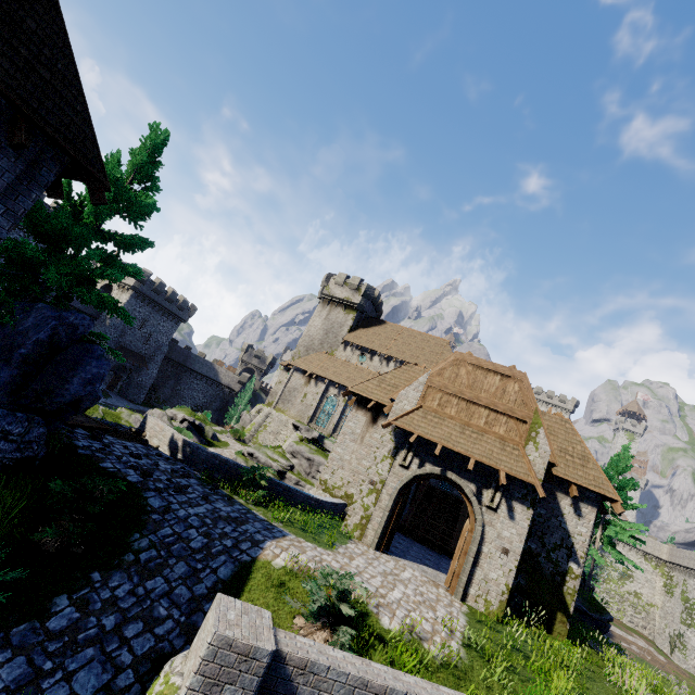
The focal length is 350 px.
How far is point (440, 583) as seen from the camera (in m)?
13.4

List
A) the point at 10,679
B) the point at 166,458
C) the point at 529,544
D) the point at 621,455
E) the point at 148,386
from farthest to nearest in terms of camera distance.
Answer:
the point at 148,386
the point at 621,455
the point at 529,544
the point at 166,458
the point at 10,679

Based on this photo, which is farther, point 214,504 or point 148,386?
point 148,386

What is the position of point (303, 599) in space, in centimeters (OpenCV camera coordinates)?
(-102, 587, 808)

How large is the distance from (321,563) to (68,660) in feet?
18.7

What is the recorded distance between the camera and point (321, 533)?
12531mm

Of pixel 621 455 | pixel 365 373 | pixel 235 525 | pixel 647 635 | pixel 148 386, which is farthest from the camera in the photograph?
pixel 647 635

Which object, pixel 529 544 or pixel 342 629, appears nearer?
pixel 342 629

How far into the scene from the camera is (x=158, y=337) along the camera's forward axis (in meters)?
54.0

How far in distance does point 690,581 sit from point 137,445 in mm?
83183

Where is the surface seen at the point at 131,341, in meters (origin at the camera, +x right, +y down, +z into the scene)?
(-31.29, -0.87, 50.44)

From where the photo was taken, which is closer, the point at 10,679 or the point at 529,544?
the point at 10,679

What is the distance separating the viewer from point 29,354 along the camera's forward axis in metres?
8.05

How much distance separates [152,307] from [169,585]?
52.0 metres

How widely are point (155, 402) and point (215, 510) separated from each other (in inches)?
2188

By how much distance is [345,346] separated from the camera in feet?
147

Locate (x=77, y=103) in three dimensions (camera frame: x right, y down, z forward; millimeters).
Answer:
(-5794, -5234, 7461)

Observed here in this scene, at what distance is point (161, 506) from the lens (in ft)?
30.0

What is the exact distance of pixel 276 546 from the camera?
9.25 meters

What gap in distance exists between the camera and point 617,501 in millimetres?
14383

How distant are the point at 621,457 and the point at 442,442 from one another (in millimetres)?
18541

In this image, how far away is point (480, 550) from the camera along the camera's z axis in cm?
1292

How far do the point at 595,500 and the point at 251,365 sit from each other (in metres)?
60.2
